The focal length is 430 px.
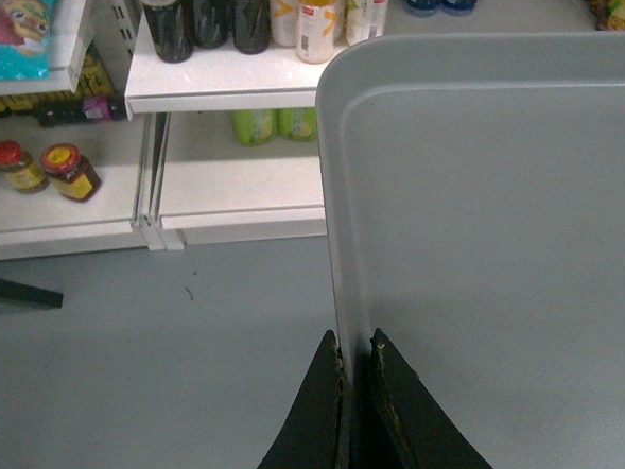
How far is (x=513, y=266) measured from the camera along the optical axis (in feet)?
0.38

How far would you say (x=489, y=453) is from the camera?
0.09 meters

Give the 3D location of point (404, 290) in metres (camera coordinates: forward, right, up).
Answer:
(0.112, 0.024, -0.015)

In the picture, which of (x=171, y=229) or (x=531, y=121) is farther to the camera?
(x=171, y=229)

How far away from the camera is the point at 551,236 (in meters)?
0.12

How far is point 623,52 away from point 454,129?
0.214 ft

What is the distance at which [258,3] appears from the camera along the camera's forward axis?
2.299 ft

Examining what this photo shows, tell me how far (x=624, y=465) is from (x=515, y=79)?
4.89 inches

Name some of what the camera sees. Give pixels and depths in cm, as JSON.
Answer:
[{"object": "tray", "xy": [500, 253], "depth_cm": 11.9}]

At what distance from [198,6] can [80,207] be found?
18.67 inches

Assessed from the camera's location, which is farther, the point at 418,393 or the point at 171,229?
the point at 171,229

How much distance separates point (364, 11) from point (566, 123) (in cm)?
64.7

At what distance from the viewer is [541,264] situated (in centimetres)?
11.7

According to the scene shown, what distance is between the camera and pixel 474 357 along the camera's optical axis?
102 mm

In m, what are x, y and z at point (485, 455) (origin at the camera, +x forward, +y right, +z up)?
(0.089, 0.037, -0.048)

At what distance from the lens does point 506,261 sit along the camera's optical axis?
0.12 meters

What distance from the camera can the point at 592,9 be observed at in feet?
2.97
